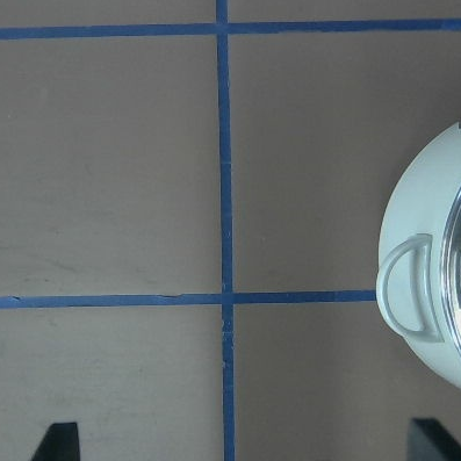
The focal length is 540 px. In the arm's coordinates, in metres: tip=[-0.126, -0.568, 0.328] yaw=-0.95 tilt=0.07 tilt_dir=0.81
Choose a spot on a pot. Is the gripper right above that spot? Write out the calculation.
Pot: pixel (410, 214)
Where the gripper would land: (215, 290)
Gap right in the image ≈ 0.143 m
Gap up in the image ≈ 0.066 m
Image right, in the arm's axes = (cos(yaw), sin(yaw)) = (cos(-0.95), sin(-0.95)) = (0.582, -0.813)
Image up, in the arm's axes = (-sin(yaw), cos(yaw)) = (0.813, 0.582)
Move = gap right · image right + gap up · image up = 0.143 · (0.582, -0.813) + 0.066 · (0.813, 0.582) = (0.137, -0.078) m
Target = tip + move = (-0.126, -0.568) + (0.137, -0.078) = (0.011, -0.646) m
Length of the move = √(0.137² + (-0.078)²) = 0.158 m
Lined up (within 0.02 m)? 0.158 ≥ 0.02, so no
